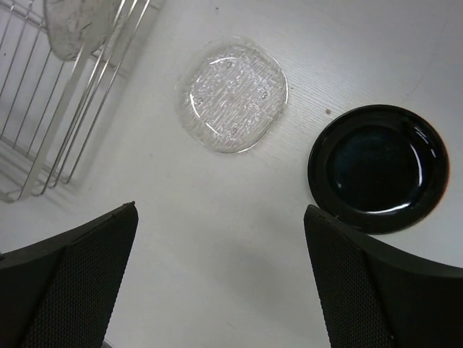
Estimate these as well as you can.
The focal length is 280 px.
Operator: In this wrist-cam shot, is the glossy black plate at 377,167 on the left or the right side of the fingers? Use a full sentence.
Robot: In this image, the glossy black plate at 377,167 sits on the gripper's right.
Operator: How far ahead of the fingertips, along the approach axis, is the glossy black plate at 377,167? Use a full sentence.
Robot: In the gripper's forward direction, the gap from the tips to the glossy black plate at 377,167 measures 14.0cm.
